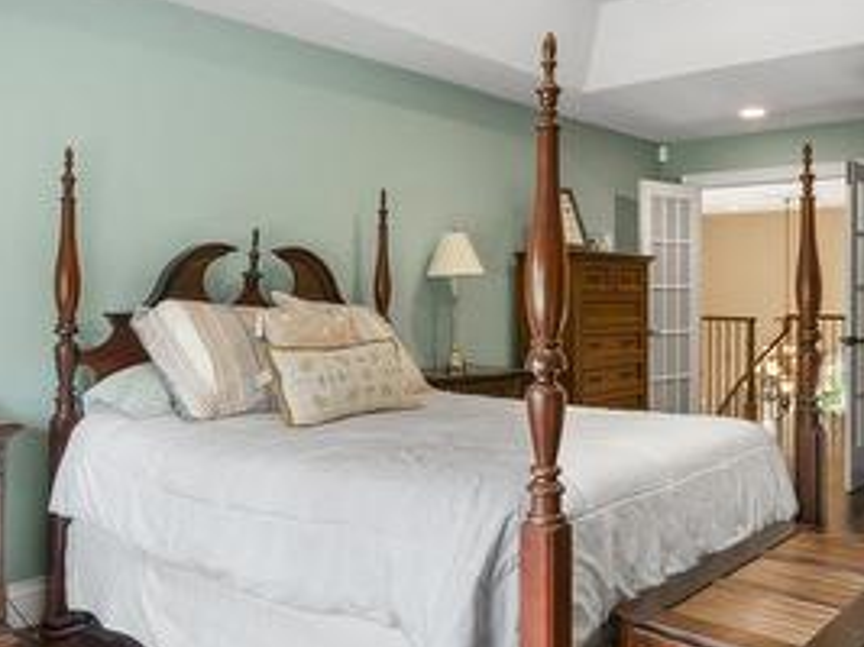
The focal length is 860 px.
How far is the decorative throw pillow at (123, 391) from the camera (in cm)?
310.5
